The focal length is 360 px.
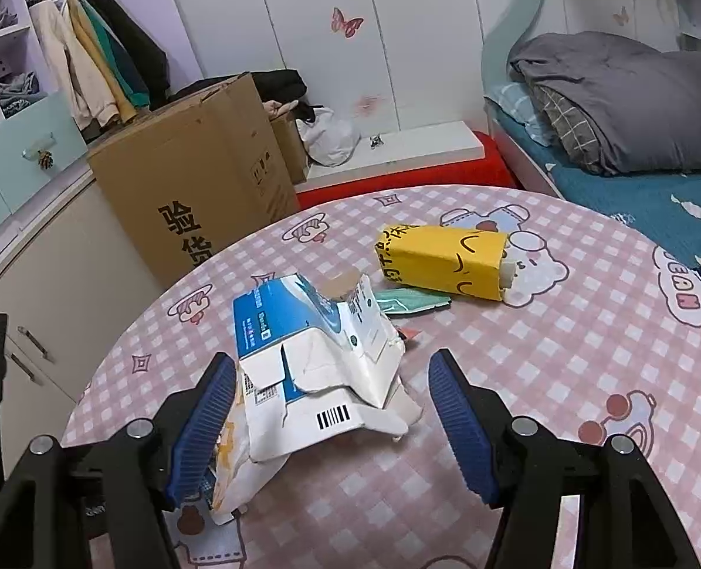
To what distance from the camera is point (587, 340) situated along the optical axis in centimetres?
20.0

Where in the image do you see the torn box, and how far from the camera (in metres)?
[319, 348], 0.174 metres

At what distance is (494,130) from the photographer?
1.271 meters

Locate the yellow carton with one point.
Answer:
[442,261]

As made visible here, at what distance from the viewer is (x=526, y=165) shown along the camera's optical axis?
1021 mm

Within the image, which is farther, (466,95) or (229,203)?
(466,95)

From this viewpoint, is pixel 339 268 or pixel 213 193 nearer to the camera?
pixel 339 268

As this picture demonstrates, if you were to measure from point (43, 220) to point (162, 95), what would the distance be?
66.7cm

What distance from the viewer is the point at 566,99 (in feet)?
2.484

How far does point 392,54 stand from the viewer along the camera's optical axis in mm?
1178

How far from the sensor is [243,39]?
113.5 cm

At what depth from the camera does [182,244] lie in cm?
95.1

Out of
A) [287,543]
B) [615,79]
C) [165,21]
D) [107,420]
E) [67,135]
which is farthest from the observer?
[165,21]

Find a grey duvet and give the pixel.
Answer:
[642, 102]

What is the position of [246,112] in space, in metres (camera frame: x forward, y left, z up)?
(0.861, 0.275, 0.460)

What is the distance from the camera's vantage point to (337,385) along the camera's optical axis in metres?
0.160

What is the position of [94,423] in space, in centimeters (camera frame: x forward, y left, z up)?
(23.9, 21.8, -12.6)

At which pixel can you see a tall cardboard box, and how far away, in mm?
(196, 179), 806 mm

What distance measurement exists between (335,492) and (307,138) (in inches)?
47.73

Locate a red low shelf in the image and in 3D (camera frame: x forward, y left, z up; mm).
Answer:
[447,173], at (1143, -329, 367)

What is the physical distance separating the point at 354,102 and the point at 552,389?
54.74 inches

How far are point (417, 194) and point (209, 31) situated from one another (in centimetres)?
131.7
